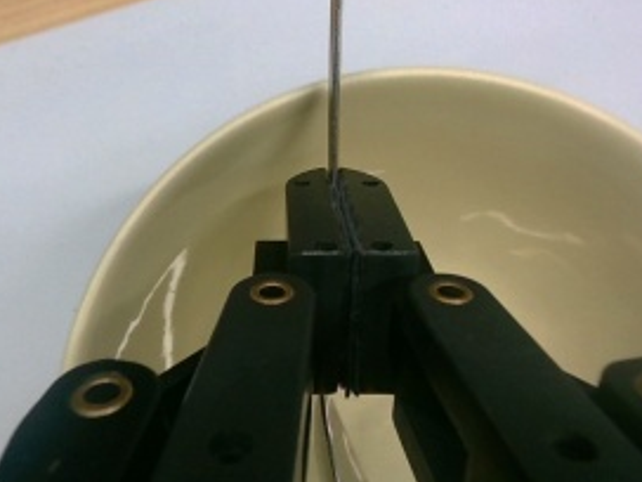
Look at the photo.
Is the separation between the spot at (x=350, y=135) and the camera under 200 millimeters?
Yep
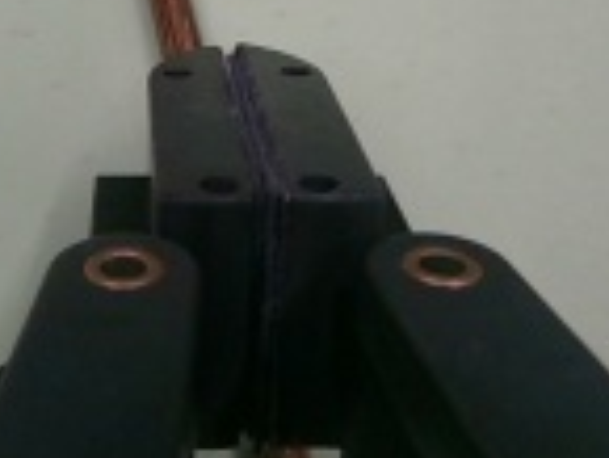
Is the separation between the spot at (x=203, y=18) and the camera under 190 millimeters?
Yep
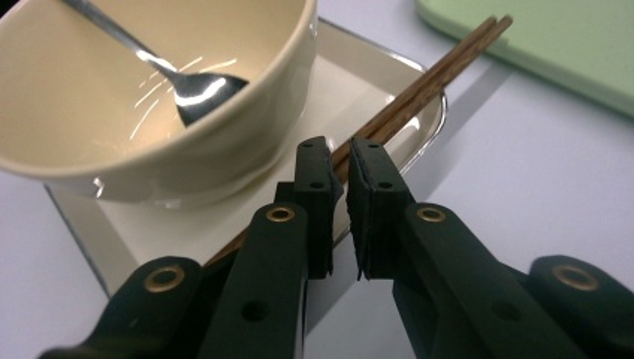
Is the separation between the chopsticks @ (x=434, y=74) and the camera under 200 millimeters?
Yep
